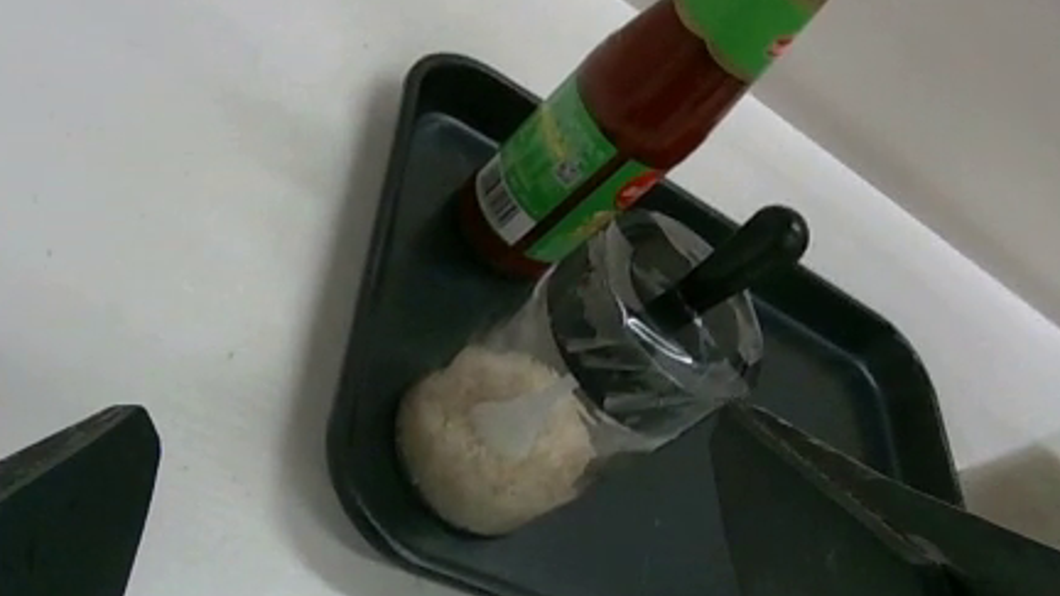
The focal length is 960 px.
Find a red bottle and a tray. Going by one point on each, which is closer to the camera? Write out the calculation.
Red bottle: at (661, 82), depth ≈ 32.4 cm
Tray: at (629, 565), depth ≈ 36.1 cm
Compare the depths: 32.4 < 36.1
Closer: red bottle
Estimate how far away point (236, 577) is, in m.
0.27
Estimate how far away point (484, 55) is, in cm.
47.7
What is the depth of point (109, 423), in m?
0.14
